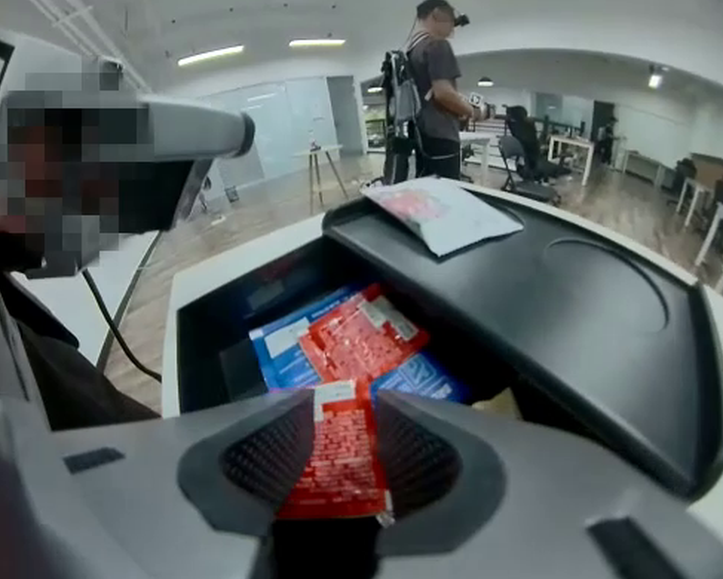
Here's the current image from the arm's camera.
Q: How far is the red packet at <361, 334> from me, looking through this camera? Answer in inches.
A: roughly 5.6 in
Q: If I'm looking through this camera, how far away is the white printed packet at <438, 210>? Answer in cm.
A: roughly 13.9 cm
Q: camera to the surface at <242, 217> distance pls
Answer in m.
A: roughly 2.838 m
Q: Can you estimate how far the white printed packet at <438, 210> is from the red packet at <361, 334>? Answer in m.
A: roughly 0.096 m
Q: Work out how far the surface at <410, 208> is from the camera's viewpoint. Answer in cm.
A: roughly 14.0 cm
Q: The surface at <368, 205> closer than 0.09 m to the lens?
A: nope
